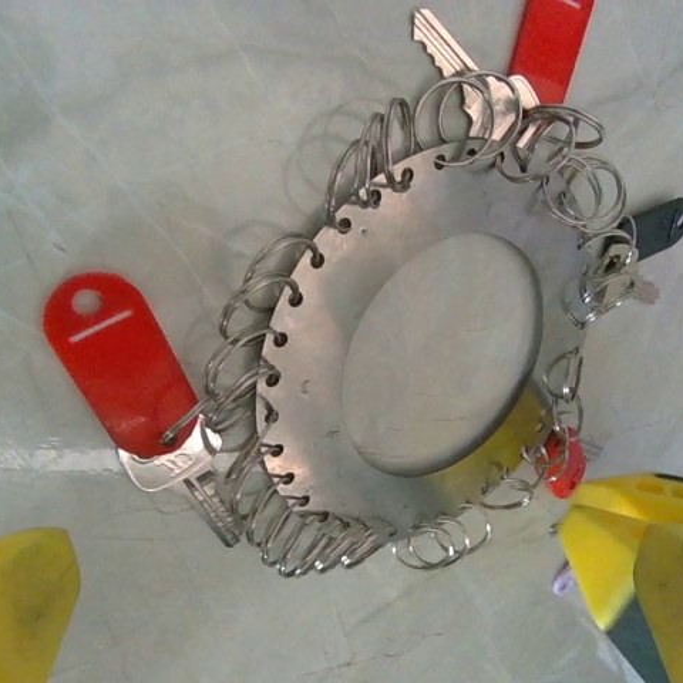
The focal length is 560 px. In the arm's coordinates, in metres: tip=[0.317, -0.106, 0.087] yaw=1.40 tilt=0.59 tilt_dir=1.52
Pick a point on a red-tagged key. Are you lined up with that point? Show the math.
Red-tagged key: at (117, 363)
Where the gripper would land: (207, 396)
Offset right in the picture ≈ -0.021 m
Offset up in the picture ≈ 0.016 m
Picture right, in the arm's axes = (cos(yaw), sin(yaw)) = (cos(1.40), sin(1.40)) = (0.170, 0.985)
Picture up, in the arm's axes = (-sin(yaw), cos(yaw)) = (-0.985, 0.170)
Move = offset right * picture right + offset up * picture up = -0.021 * (0.170, 0.985) + 0.016 * (-0.985, 0.170) = (-0.019, -0.018) m
New position = tip + move = (0.317, -0.106) + (-0.019, -0.018) = (0.298, -0.124) m
Distance to move = sqrt((-0.019)^2 + (-0.018)^2) = 0.026 m
Lined up (within 0.02 m)? 0.026 >= 0.02, so no
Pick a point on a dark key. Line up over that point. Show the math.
Dark key: at (658, 224)
Where the gripper would land: (207, 396)
Offset right in the picture ≈ 0.185 m
Offset up in the picture ≈ 0.026 m
Picture right, in the arm's axes = (cos(yaw), sin(yaw)) = (cos(1.40), sin(1.40)) = (0.170, 0.985)
Picture up, in the arm's axes = (-sin(yaw), cos(yaw)) = (-0.985, 0.170)
Move = offset right * picture right + offset up * picture up = 0.185 * (0.170, 0.985) + 0.026 * (-0.985, 0.170) = (0.006, 0.187) m
New position = tip + move = (0.317, -0.106) + (0.006, 0.187) = (0.323, 0.081) m
Distance to move = sqrt(0.006^2 + 0.187^2) = 0.187 m
Lined up before moving (within 0.02 m)? 0.187 >= 0.02, so no
